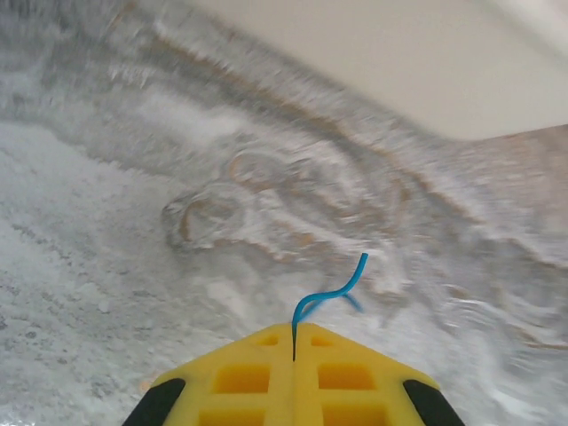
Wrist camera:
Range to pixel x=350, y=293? 142 millimeters.
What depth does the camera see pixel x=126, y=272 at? 115 millimeters.
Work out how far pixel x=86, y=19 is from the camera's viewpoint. 114 millimeters.
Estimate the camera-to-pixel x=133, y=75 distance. 118 millimeters.
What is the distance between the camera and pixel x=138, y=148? 117 millimeters.
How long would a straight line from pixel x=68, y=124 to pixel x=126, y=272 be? 51 millimeters.
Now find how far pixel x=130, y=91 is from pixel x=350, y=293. 111 millimeters.
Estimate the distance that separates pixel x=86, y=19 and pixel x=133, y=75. 22 millimeters.
